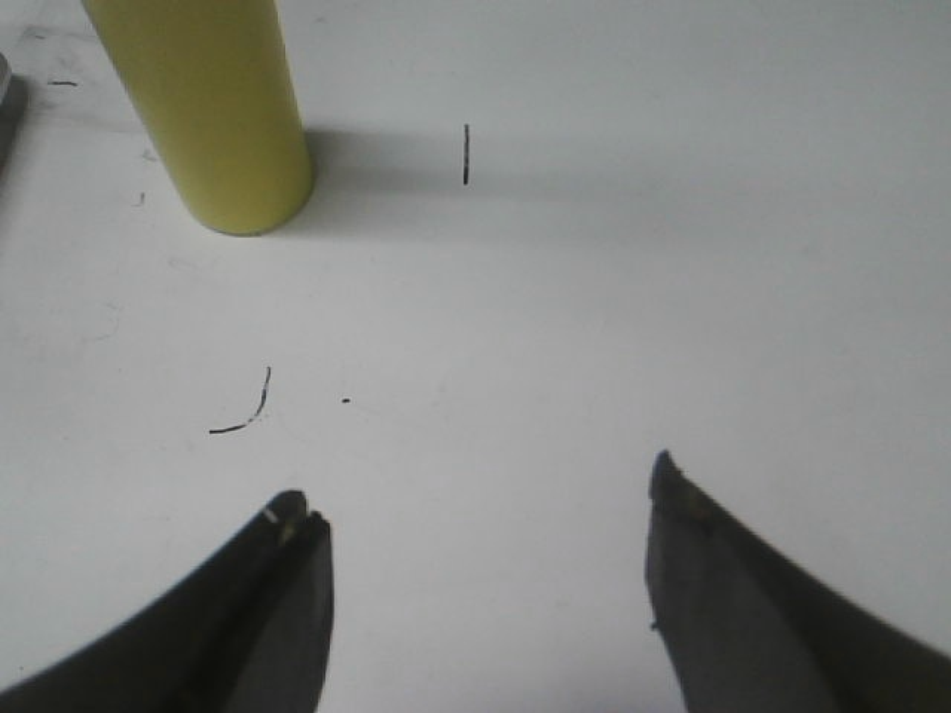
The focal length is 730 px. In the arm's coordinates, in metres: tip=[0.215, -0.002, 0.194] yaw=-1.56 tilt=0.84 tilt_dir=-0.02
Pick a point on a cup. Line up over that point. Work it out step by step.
Cup: pixel (199, 63)
Where the gripper would land: (472, 648)
Error right in the picture ≈ -0.092 m
Error up in the picture ≈ 0.175 m
Picture right, in the arm's axes = (cos(yaw), sin(yaw)) = (cos(-1.56), sin(-1.56)) = (0.011, -1.000)
Picture up, in the arm's axes = (-sin(yaw), cos(yaw)) = (1.000, 0.011)
Move = error right * picture right + error up * picture up = -0.092 * (0.011, -1.000) + 0.175 * (1.000, 0.011) = (0.174, 0.094) m
New position = tip + move = (0.215, -0.002) + (0.174, 0.094) = (0.389, 0.092) m
Distance to move = sqrt(0.174^2 + 0.094^2) = 0.198 m
Already lined up (within 0.02 m)? 0.198 >= 0.02, so no
